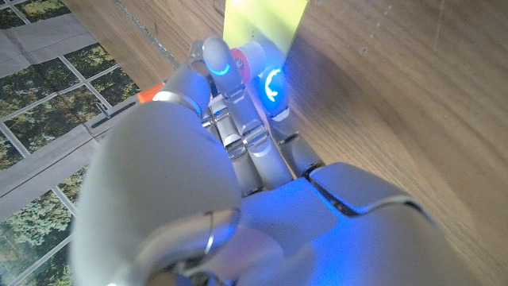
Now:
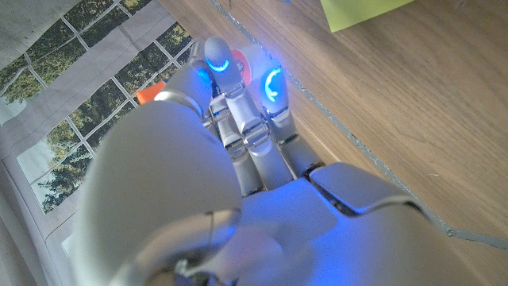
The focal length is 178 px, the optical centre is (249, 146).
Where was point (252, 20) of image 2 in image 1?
[179, 48]
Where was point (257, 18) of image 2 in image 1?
[185, 47]
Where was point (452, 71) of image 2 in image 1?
[361, 114]
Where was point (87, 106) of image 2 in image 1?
out of view
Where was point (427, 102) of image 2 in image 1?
[344, 142]
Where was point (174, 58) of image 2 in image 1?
[87, 80]
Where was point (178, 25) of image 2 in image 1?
[99, 46]
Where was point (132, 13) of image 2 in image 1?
[32, 20]
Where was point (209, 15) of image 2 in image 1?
[134, 39]
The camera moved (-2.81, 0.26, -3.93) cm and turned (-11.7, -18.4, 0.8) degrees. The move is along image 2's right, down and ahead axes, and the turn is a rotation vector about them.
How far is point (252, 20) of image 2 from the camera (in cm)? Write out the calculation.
Same point in image 1: (179, 48)
Lens distortion: small, but non-square pixels can throw off triangulation
Depth by eye ≈ 30.8 cm
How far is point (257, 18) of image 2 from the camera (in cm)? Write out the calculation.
Same point in image 1: (185, 47)
Lens distortion: small, but non-square pixels can throw off triangulation
Depth by eye ≈ 29.2 cm
